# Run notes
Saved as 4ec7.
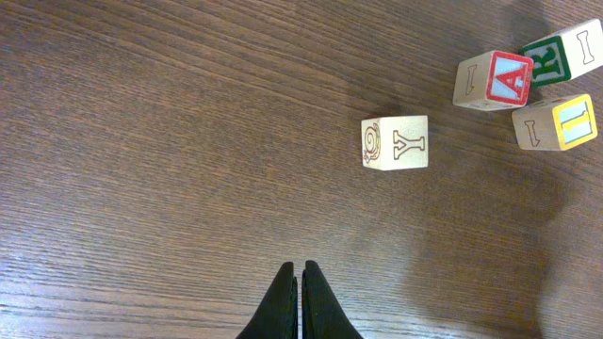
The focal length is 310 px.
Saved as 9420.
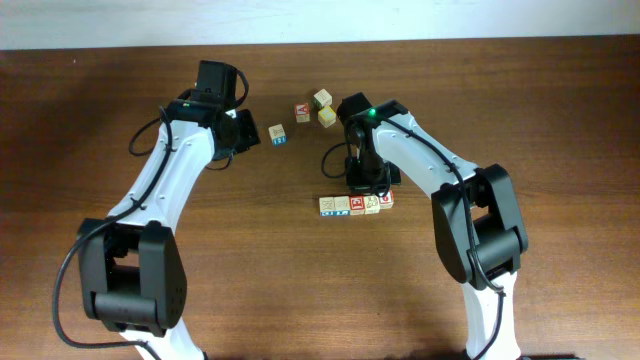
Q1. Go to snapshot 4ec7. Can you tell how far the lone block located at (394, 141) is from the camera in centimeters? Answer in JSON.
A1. {"result_cm": 17.5}

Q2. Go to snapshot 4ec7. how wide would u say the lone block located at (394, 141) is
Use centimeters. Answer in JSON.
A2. {"result_cm": 3.9}

